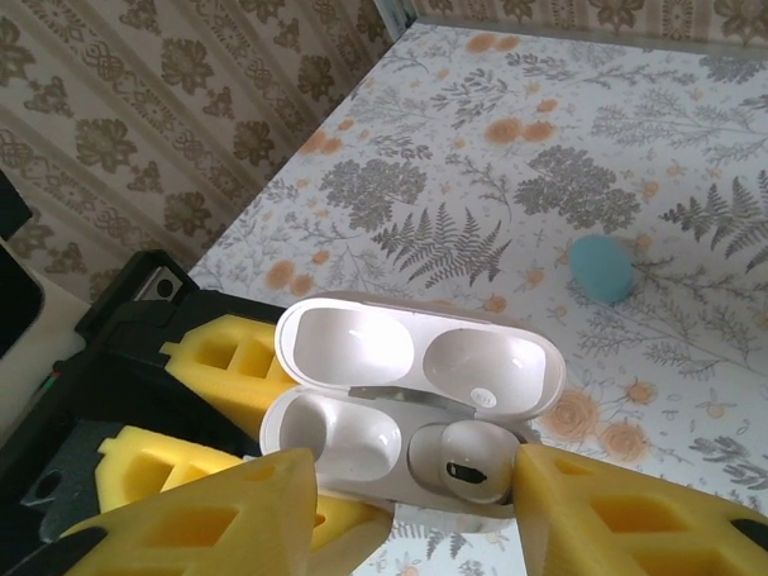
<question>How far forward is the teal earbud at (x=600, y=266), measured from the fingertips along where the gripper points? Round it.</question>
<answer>0.30 meters.</answer>
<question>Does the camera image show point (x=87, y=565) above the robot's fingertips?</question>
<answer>No.</answer>
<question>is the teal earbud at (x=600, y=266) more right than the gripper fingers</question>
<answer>Yes.</answer>
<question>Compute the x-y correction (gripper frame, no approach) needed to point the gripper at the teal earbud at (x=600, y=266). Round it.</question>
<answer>0.16 meters right; 0.09 meters down.</answer>
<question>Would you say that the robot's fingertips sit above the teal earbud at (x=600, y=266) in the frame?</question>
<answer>No.</answer>
